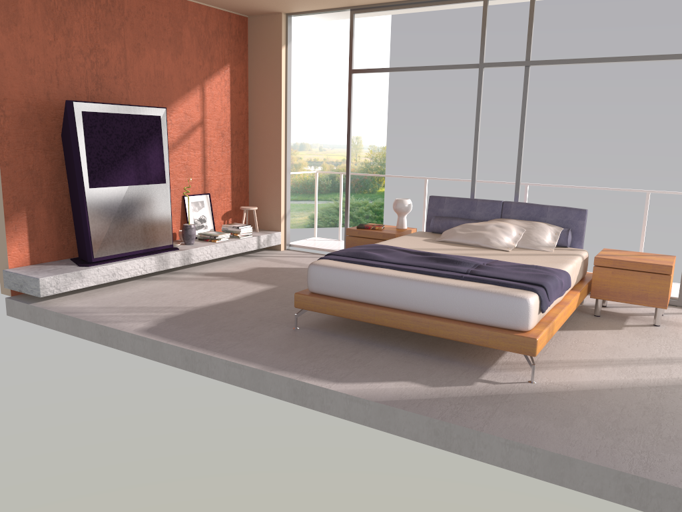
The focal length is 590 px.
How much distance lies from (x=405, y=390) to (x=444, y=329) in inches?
25.3

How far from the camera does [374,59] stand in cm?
2562

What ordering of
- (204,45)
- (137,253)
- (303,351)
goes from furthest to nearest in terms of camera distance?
(204,45) > (137,253) > (303,351)

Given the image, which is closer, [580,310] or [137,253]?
[580,310]

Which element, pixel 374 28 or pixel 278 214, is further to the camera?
pixel 374 28

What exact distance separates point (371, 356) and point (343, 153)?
22.3 meters

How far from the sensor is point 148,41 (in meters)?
6.67

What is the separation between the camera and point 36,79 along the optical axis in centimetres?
563

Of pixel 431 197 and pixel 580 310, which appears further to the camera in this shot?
pixel 431 197

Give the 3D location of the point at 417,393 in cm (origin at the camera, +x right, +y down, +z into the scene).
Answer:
(49, 86, 372)

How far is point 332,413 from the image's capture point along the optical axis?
3766 millimetres

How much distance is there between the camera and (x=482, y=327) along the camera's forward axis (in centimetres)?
407

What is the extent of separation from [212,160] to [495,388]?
17.1ft

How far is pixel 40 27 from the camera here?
18.4ft

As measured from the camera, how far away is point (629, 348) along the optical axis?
15.2ft

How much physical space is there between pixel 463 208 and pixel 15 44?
15.3ft

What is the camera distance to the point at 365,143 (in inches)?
1033

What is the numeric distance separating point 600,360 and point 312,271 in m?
2.29

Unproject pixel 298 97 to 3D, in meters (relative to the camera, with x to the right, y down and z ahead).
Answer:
(-1.78, -6.69, 24.88)

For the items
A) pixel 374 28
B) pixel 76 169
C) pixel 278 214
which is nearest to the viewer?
pixel 76 169

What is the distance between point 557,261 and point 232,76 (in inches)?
195

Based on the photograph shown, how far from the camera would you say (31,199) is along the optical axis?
5727 mm

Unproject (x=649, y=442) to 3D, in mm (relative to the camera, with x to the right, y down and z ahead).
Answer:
(1659, 1001, 3174)
